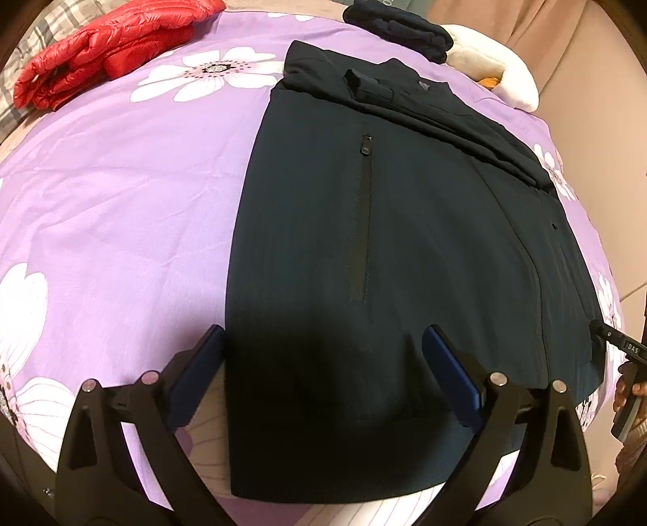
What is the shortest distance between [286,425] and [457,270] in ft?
0.51

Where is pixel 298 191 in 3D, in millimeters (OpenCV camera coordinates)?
(-19, -47, 172)

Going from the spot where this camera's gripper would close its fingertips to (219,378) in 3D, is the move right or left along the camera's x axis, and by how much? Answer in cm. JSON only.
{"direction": "left", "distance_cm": 5.1}

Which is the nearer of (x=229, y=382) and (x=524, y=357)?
(x=229, y=382)

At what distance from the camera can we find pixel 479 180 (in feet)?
0.84

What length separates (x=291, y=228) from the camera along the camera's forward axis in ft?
0.51

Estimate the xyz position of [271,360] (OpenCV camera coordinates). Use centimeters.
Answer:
(-2.6, 4.9, 11.3)

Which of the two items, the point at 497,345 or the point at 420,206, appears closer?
the point at 497,345

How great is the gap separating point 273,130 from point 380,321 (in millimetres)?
187

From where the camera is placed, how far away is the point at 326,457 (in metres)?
0.09

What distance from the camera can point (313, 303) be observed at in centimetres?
13.4

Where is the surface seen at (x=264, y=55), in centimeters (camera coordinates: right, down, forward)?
(-12.5, -42.4, 38.2)

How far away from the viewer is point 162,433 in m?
0.04

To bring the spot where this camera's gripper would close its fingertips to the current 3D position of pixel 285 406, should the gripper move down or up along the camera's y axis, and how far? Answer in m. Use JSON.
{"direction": "down", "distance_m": 0.035}

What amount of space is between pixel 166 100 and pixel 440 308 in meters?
0.39

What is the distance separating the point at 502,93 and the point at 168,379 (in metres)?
1.01

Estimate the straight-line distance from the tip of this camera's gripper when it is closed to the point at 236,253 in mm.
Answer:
63

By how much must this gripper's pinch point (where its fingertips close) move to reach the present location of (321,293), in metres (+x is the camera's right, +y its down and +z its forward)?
(-0.001, -0.016, 0.007)

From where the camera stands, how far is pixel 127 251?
0.429 ft

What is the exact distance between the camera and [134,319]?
0.368 feet

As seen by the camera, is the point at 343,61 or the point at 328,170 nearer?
the point at 328,170

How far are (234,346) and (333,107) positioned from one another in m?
0.27

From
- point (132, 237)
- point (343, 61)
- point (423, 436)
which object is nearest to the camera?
point (423, 436)

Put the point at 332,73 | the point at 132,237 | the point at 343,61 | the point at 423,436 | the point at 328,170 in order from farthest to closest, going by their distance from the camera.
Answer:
the point at 343,61 → the point at 332,73 → the point at 328,170 → the point at 132,237 → the point at 423,436

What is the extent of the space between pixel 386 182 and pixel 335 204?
0.190ft

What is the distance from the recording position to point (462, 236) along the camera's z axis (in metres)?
0.19

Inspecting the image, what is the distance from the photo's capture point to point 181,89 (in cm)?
25.7
